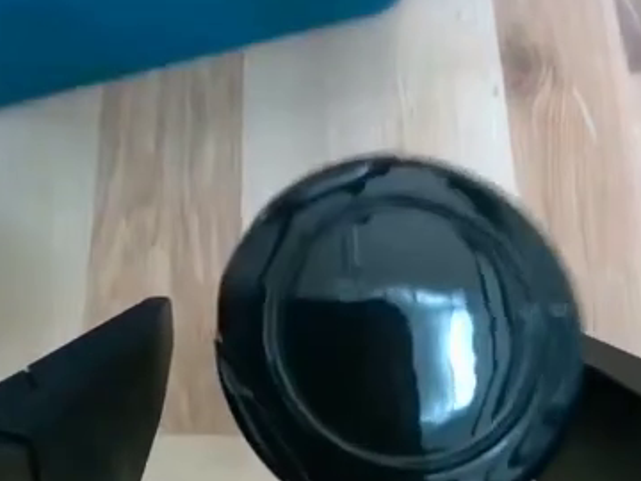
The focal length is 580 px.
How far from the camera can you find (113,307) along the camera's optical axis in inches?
6.62

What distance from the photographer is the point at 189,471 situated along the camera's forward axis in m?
0.159

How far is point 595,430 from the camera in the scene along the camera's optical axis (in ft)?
0.260

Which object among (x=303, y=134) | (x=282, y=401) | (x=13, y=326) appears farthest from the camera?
(x=303, y=134)

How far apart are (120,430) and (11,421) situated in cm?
2.2

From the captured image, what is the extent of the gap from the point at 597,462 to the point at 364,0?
0.156 meters

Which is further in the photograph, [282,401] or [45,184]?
[45,184]

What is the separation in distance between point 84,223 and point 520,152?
0.141 meters

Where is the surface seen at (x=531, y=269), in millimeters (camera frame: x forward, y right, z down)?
(68, 24, 3)

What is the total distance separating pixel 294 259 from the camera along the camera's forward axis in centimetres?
6.7

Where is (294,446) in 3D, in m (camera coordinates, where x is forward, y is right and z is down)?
(0.062, -0.003, 0.022)

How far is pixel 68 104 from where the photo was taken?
0.184 m

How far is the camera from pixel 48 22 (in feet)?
0.485

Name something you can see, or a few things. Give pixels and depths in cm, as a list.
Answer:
- black lid [399, 366]: 6.4 cm

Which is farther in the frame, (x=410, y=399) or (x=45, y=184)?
(x=45, y=184)

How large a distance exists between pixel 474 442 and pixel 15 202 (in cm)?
16.1

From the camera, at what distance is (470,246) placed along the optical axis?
69 mm

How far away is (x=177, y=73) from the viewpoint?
0.621 feet
